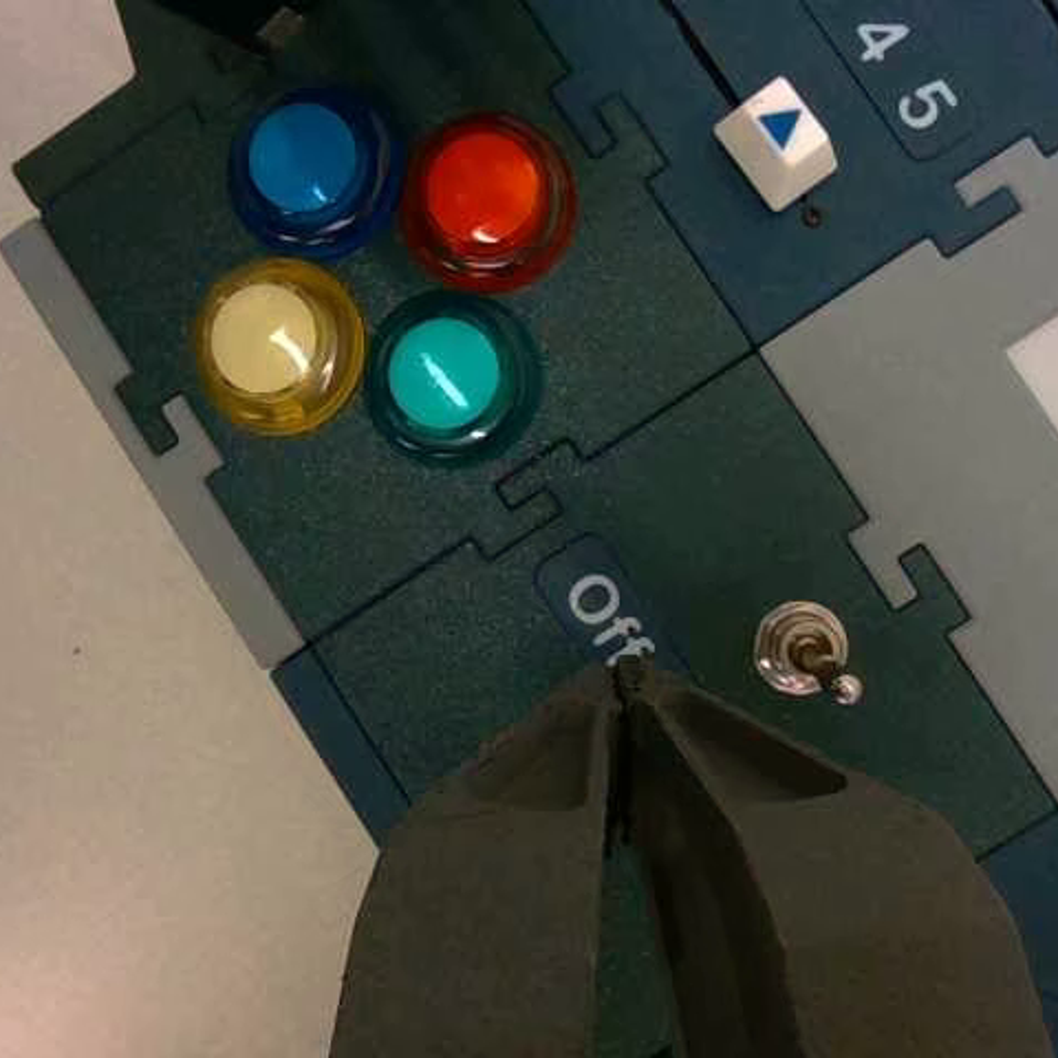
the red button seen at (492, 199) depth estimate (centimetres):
16.4
